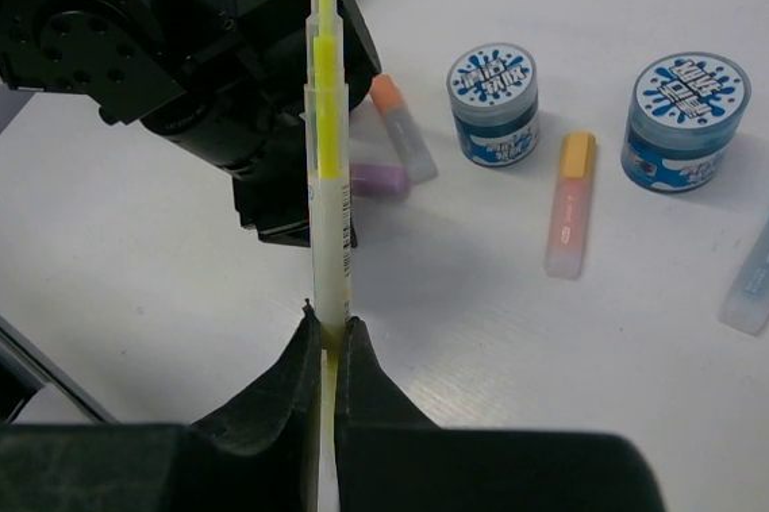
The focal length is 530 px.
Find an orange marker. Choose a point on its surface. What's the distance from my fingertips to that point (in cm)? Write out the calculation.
Where the fingertips would meet: at (334, 331), depth ≈ 14.9 cm
Orange marker: at (569, 219), depth ≈ 37.4 cm
Ahead = object depth − fingertip depth = 37.4 − 14.9 = 22.5 cm
Right of the fingertips ≈ 15.7 cm
Down from the fingertips ≈ -5.0 cm
Straight-line distance = √(ahead² + right² + down²) = √(22.5² + 15.7² + (-5.0)²) = 27.9 cm
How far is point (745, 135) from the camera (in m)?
0.371
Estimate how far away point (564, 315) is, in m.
0.359
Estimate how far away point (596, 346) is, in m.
0.344
